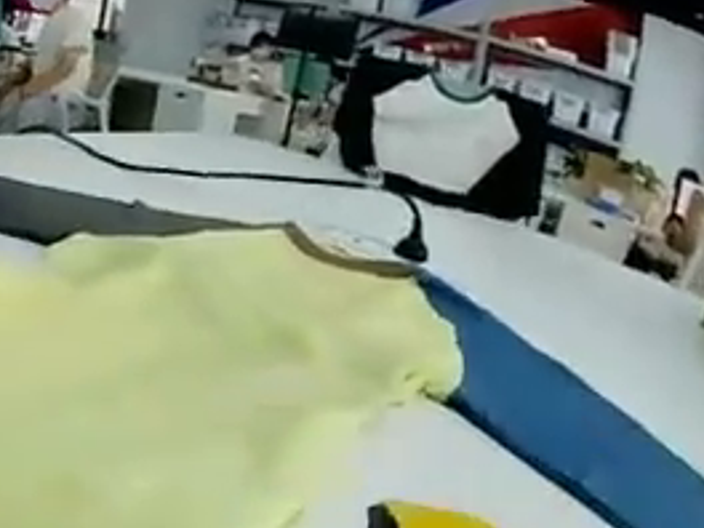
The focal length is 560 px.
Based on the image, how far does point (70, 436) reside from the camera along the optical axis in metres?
0.169

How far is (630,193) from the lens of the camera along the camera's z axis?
2763 mm

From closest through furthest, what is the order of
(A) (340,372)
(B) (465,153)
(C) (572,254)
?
(A) (340,372) → (C) (572,254) → (B) (465,153)

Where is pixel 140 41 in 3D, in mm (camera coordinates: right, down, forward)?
(-2461, -2773, 6168)

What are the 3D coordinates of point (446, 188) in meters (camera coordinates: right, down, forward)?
(0.200, -0.151, 1.144)

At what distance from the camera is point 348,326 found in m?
0.334

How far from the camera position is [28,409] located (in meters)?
0.173

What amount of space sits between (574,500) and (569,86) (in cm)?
508.9

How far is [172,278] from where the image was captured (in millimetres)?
315

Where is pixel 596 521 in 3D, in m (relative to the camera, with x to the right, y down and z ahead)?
(0.123, 0.113, 0.225)

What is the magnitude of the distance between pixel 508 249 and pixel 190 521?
2.302ft

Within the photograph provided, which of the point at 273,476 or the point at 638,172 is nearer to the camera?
the point at 273,476

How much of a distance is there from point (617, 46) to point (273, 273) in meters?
5.125

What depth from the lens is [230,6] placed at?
5792 mm

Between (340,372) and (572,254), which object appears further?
(572,254)

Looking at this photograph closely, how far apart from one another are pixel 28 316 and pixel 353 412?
156mm

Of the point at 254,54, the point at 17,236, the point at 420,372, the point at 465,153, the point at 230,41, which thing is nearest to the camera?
the point at 420,372

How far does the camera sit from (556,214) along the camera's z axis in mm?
2806

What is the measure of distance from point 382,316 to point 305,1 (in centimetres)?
586.2

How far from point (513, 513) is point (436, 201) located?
2.818 ft

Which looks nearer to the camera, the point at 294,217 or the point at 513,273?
the point at 294,217

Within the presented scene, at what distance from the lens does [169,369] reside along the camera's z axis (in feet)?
0.763

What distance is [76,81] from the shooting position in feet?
6.928
